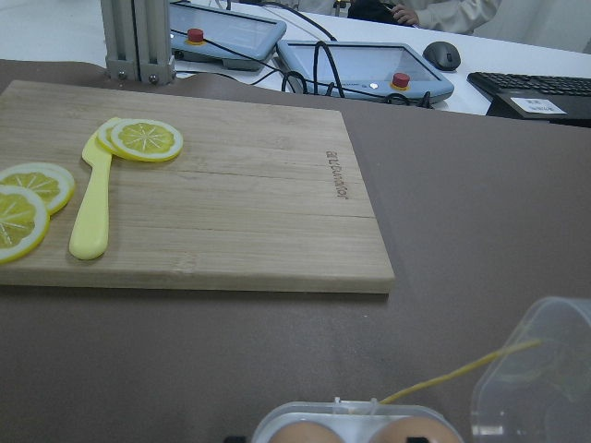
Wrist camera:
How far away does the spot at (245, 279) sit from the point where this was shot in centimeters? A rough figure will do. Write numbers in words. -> Twenty-eight centimetres
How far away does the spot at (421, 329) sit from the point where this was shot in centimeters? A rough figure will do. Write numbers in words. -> Twenty-nine centimetres
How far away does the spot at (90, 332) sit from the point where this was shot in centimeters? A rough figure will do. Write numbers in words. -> Twenty-five centimetres
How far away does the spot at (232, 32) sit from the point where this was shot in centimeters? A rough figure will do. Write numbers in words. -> Eighty-four centimetres
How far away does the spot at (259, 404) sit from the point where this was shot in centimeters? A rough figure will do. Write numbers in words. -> Twenty-three centimetres
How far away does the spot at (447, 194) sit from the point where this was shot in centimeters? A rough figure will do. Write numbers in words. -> Forty-one centimetres
